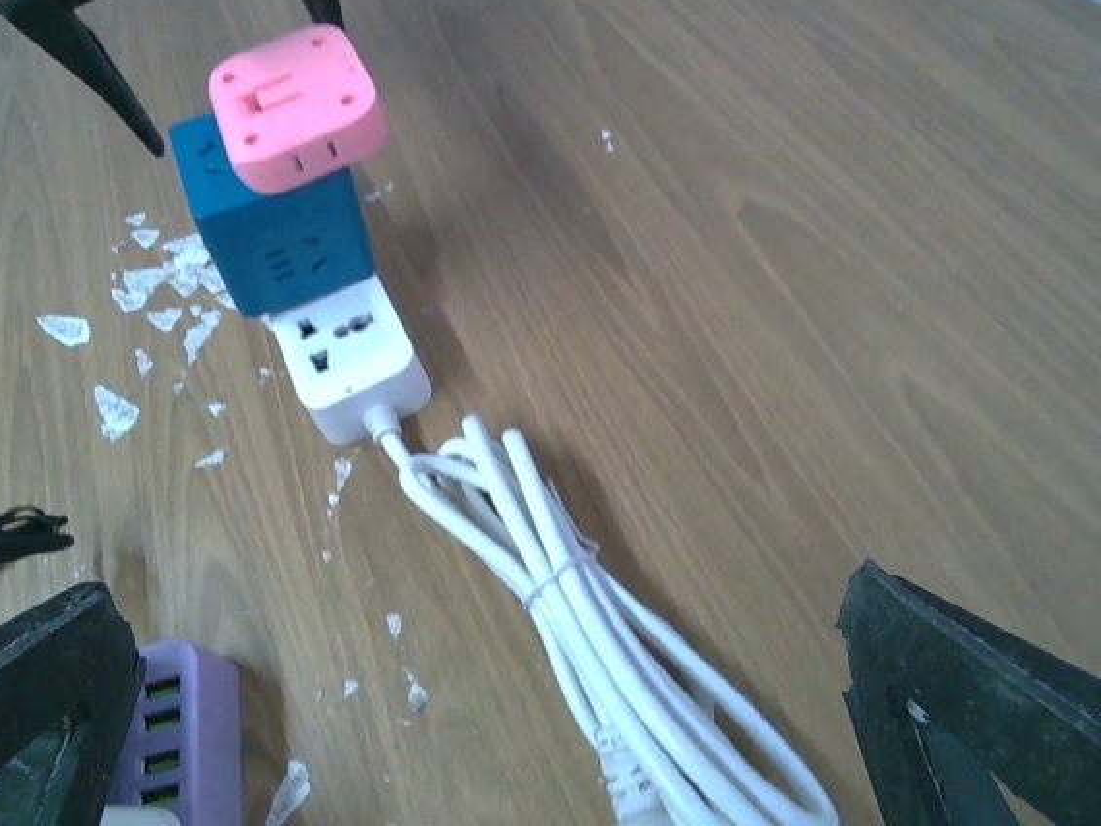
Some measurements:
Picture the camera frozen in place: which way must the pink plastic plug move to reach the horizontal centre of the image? Right
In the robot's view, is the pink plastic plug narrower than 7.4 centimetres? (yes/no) Yes
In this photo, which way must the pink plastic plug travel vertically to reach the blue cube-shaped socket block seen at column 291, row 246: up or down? Down
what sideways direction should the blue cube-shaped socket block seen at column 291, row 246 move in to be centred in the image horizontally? Right
